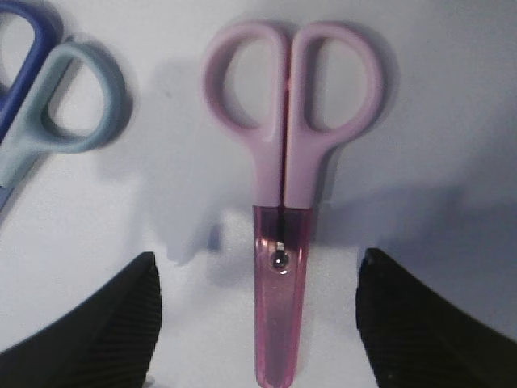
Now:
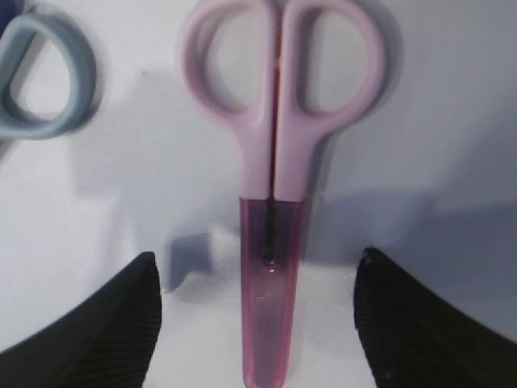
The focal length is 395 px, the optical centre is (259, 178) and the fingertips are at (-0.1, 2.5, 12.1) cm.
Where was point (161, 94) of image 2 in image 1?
[183, 113]
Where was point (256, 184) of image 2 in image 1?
[268, 193]
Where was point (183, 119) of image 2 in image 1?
[203, 135]
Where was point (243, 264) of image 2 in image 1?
[256, 265]
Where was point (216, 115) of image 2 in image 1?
[233, 131]
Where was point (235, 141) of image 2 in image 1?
[249, 154]
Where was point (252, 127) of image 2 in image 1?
[265, 141]
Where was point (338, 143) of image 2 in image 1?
[342, 155]
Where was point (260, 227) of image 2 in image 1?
[271, 231]
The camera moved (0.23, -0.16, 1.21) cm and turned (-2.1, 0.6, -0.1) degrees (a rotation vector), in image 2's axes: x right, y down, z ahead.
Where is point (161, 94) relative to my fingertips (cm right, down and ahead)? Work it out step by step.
In image 1: (183, 113)
Lens distortion: small
Without the rotation = (183, 113) rotated by (2.1, -0.6, 0.1) degrees = (178, 98)
Disparity in x = 178 - 161 = 17 px
Pixels from centre = 178 - 259 = -81 px
Depth = (focal length * move right - pixels from centre * move ahead) / disparity = (395 * 0.23 - (-81) * 1.21) / 17 = (90.85 - (-98.01)) / 17 = 188.86 / 17 = 11.1 cm
Right of the camera = (x - centre x) * depth / focal length = (161 - 259) * 11.1 / 395 = -2.8 cm
Down from the camera = (y - centre y) * depth / focal length = (94 - 178) * 11.1 / 395 = -2.4 cm
Offset = (right, down, depth) - fingertips = (-2.8, -2.4, 11.1) - (-0.1, 2.5, 12.1) = (-2.7, -4.9, -1.0) cm
Is that point where the fingertips would close? no
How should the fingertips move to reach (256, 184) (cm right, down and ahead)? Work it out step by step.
In image 1: (268, 193)
Lens distortion: small
Without the rotation = (268, 193) rotated by (2.1, -0.6, 0.1) degrees = (264, 179)
Disparity in x = 264 - 256 = 8 px, too small to triangulate
Estimated depth ~ 11.2 cm
Right of the camera = (x - centre x) * depth / focal length = (256 - 259) * 11.2 / 395 = -0.1 cm
Down from the camera = (y - centre y) * depth / focal length = (184 - 178) * 11.2 / 395 = 0.2 cm
Offset = (right, down, depth) - fingertips = (-0.1, 0.2, 11.2) - (-0.1, 2.5, 12.1) = (0.0, -2.3, -0.9) cm
Is that point where the fingertips would close? no
